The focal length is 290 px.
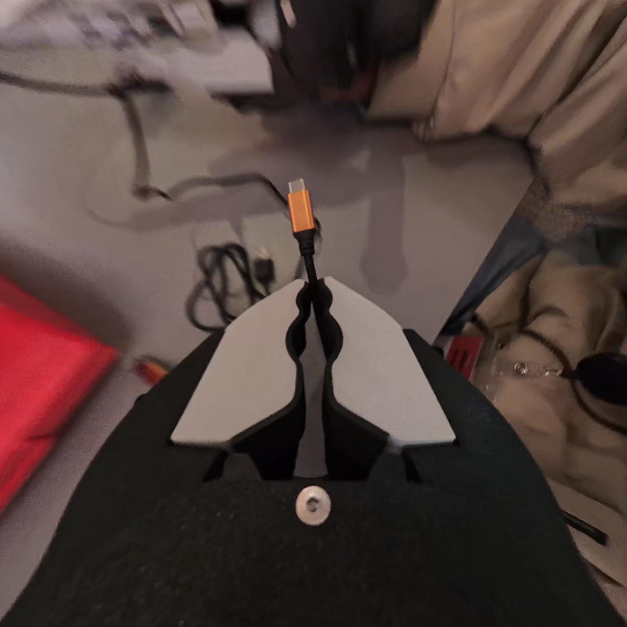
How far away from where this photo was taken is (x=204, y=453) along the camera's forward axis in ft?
0.20

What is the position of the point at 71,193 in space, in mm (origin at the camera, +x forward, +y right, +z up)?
(253, -211, 106)

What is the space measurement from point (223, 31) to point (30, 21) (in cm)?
9.4

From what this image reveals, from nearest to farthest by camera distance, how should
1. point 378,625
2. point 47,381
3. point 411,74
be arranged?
point 378,625
point 47,381
point 411,74

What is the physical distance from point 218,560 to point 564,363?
0.29 meters

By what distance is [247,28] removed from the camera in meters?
0.16

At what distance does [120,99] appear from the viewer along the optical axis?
276 mm

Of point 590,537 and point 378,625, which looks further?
point 590,537

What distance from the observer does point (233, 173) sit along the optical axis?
0.26 m

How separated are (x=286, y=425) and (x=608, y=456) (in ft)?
0.92

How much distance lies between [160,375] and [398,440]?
19.8 centimetres

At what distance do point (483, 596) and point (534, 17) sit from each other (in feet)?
1.03

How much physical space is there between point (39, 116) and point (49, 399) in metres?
0.28

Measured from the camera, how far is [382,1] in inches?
4.07

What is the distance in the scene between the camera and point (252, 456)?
0.07 m

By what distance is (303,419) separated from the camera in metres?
0.08

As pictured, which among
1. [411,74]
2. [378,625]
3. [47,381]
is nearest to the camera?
[378,625]

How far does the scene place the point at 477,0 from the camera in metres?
0.19

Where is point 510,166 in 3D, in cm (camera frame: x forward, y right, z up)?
(26.2, 18.4, 13.8)

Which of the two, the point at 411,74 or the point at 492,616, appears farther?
the point at 411,74

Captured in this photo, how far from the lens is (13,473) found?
0.17 meters

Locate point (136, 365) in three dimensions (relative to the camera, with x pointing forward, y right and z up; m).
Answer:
(0.219, -0.131, -0.038)
